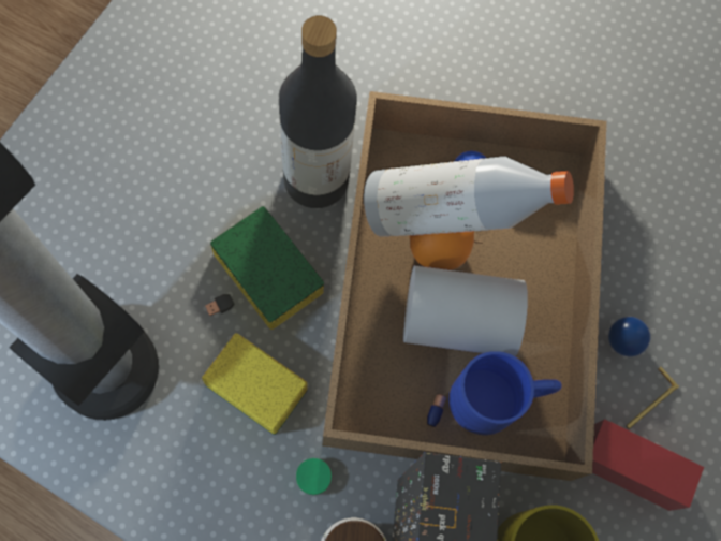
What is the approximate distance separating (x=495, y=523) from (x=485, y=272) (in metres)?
0.365

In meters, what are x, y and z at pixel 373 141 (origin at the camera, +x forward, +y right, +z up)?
(1.060, 0.016, 0.151)

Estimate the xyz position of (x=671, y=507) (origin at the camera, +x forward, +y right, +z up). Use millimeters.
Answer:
(931, 312, -238)

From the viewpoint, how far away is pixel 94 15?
181.3 cm

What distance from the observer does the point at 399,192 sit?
0.904 metres

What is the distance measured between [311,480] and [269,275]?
218mm

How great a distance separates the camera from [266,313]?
95.4cm

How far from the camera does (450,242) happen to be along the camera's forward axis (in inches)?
37.43

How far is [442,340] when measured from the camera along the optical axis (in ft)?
3.011

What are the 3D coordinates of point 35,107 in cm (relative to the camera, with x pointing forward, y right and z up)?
(105.4, -38.3, 19.2)

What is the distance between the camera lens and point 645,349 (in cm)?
97.2

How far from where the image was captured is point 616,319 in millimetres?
1011

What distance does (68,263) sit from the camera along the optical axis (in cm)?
99.7

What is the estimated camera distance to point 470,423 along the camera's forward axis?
0.926 m

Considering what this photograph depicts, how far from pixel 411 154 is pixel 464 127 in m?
0.068

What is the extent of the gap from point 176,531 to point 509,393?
374mm

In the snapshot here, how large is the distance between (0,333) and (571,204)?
2.137ft

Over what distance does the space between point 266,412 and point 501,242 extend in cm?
32.8
